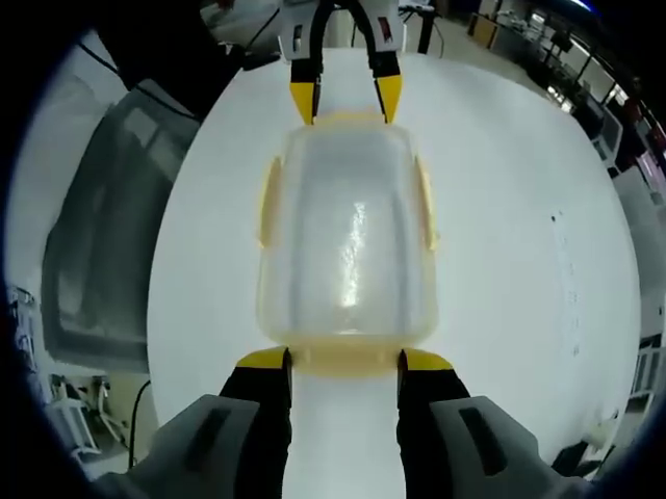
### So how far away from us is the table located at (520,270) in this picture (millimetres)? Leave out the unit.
201

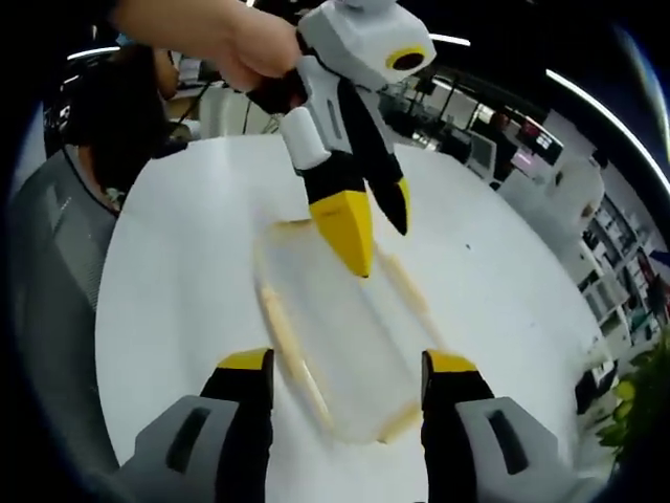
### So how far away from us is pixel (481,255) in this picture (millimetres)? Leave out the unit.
377

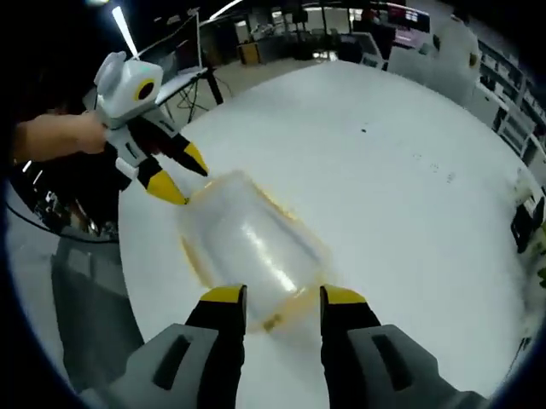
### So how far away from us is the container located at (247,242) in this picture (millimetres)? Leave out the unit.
247

